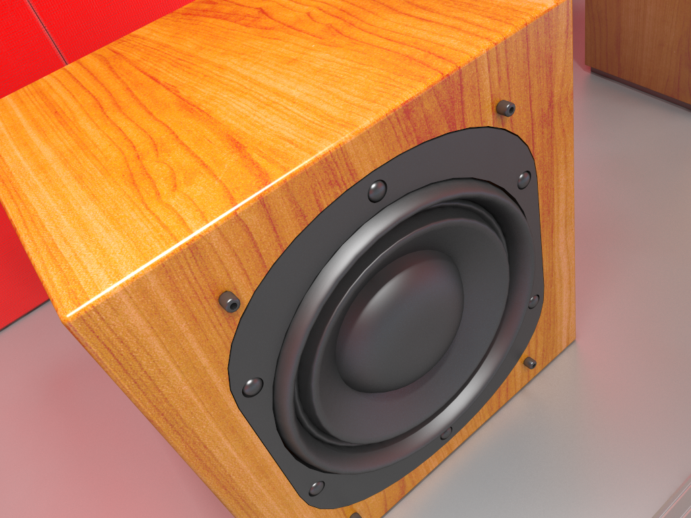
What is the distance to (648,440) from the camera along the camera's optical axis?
525 millimetres

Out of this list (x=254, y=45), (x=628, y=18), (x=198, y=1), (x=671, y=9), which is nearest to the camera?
(x=254, y=45)

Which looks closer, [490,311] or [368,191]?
[368,191]

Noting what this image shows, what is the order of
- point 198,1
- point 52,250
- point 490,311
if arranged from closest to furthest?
1. point 52,250
2. point 490,311
3. point 198,1

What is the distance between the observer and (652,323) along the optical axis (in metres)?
0.61

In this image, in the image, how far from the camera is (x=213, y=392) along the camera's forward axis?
0.35m

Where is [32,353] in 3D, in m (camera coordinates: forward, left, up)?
(0.83, 0.44, -0.13)

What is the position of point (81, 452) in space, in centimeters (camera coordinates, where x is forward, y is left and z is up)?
(68, 30, -22)

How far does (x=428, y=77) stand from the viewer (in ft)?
1.15

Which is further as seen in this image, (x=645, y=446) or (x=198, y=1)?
(x=198, y=1)

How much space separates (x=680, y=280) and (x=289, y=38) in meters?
0.48

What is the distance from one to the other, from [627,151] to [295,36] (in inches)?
21.8

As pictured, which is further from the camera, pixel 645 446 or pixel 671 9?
pixel 671 9

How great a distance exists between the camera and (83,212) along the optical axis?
13.4 inches

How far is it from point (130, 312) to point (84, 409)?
1.68ft

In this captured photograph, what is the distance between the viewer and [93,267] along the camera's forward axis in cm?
30

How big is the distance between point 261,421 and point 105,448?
381 millimetres

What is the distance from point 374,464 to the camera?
18.7 inches

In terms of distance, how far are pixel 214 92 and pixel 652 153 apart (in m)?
0.63

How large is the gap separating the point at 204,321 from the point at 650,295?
1.66 ft

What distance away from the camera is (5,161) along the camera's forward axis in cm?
42

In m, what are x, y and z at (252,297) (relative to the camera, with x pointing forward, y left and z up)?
(0.34, 0.05, -0.02)

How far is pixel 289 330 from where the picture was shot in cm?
36
